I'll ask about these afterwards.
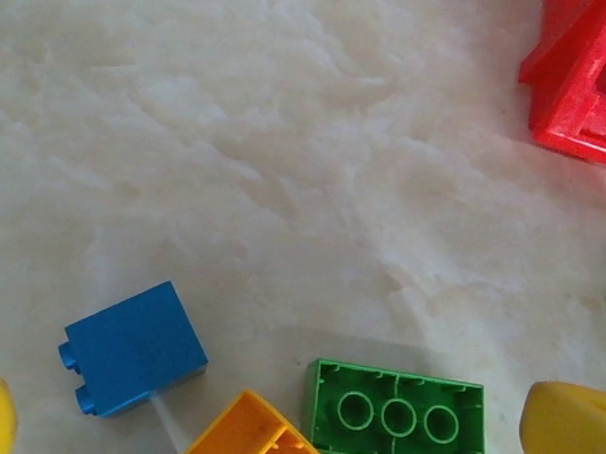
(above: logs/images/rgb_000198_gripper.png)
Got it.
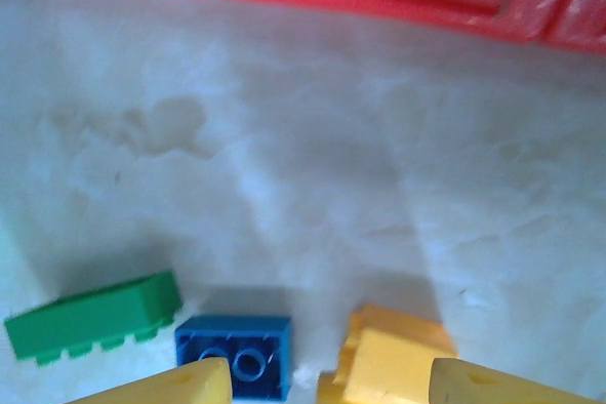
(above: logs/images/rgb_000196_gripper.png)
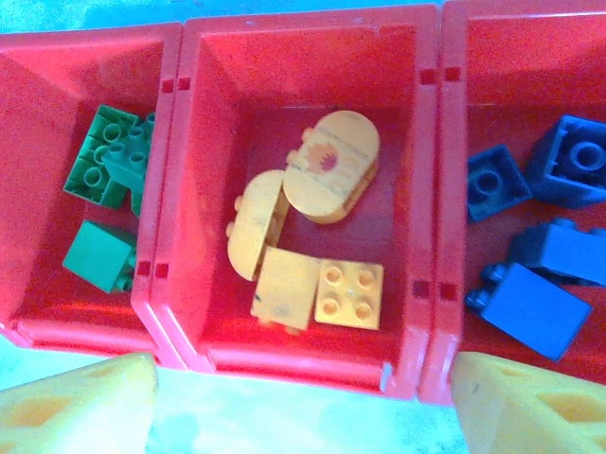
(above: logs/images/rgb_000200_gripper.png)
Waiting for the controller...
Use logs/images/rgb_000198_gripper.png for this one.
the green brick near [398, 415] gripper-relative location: right by 0.048m / down by 0.075m / forward by 0.067m
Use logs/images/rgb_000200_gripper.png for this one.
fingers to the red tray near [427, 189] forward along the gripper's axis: 0.073m
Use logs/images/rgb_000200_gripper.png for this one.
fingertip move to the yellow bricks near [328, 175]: right by 0.013m / up by 0.012m / forward by 0.127m
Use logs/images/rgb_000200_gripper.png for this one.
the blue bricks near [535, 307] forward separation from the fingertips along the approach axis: 0.073m
